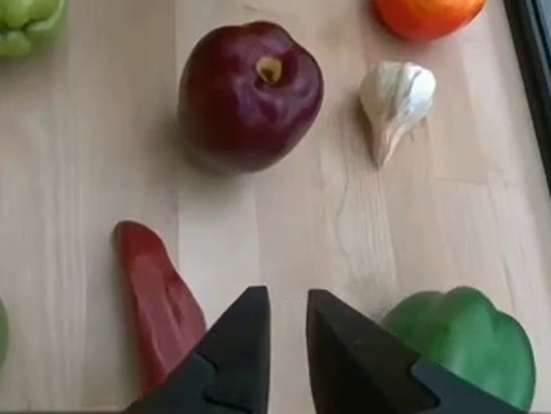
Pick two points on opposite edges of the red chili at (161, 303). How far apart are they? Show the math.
Real span ≈ 3.2 cm
Endpoints: (127, 309), (194, 298)
Span in pixels = √((194 − 127)² + (309 − 298)²) = 68 px
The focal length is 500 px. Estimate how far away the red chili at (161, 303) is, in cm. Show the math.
Distance from the camera = focal length × real span ÷ span in pixels = 500 × 3.2 ÷ 68 = 23.5 cm
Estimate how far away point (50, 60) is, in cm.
27.7
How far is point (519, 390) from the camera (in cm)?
23.7
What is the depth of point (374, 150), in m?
0.335
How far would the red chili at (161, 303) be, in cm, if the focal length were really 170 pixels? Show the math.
Distance from the camera = focal length × real span ÷ span in pixels = 170 × 3.2 ÷ 68 = 8.0 cm
